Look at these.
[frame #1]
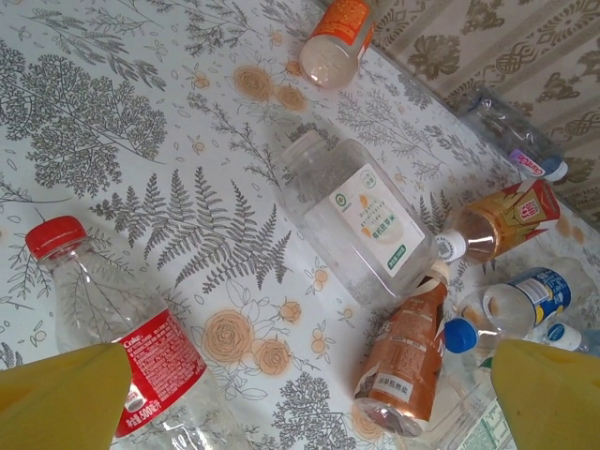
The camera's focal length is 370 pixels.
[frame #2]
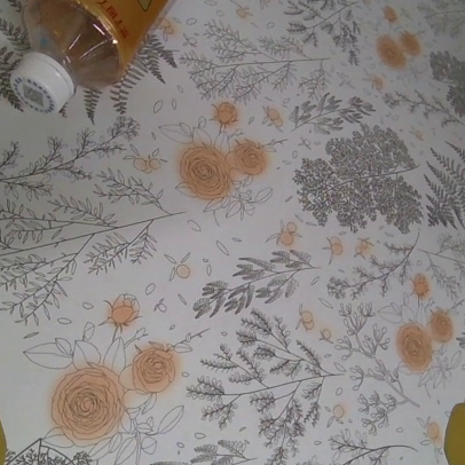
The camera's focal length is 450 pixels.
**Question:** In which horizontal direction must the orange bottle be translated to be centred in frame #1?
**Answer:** left

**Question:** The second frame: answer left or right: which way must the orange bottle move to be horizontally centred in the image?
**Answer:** right

